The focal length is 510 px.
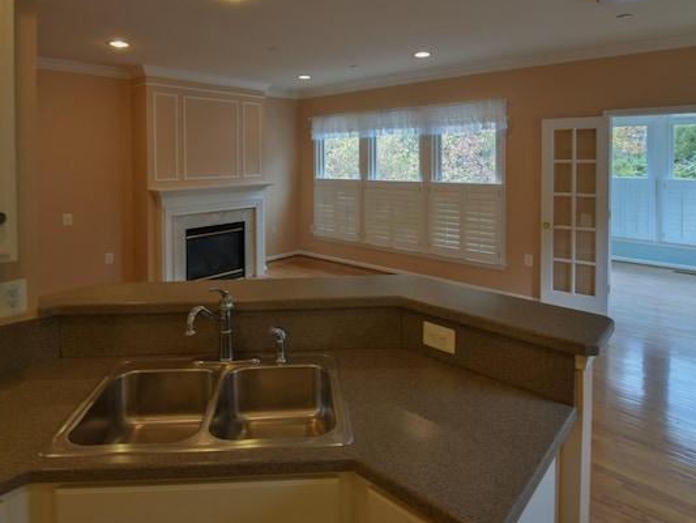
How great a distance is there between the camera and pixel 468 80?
586 cm

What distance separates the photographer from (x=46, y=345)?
1.65 meters

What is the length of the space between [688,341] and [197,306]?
454cm

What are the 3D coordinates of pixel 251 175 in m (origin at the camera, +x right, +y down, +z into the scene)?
(-1.29, -1.14, 6.69)

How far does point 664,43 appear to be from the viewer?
15.0ft

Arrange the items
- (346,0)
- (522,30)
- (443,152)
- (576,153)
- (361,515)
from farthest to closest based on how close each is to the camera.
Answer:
1. (443,152)
2. (576,153)
3. (522,30)
4. (346,0)
5. (361,515)

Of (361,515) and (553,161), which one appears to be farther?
(553,161)

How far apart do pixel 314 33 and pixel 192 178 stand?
2.52 metres

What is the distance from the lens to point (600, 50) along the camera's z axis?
4868mm

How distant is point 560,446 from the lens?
4.42ft

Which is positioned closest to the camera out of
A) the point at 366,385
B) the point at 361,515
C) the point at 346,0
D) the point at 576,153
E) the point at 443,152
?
the point at 361,515

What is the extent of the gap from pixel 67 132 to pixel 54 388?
458 centimetres

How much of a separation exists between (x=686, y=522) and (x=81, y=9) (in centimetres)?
452

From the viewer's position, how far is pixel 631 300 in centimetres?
597

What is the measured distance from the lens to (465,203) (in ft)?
19.9

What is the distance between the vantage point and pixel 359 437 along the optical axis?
121cm

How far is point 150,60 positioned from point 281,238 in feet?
11.5

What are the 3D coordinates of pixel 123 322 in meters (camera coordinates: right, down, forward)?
(-0.78, 0.21, 1.72)

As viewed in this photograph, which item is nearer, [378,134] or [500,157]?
[500,157]

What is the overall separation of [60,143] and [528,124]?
4899 mm

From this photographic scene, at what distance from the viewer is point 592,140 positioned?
4977mm

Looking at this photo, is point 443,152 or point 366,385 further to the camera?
point 443,152

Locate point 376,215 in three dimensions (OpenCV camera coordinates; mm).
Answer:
(395, -647, 7089)
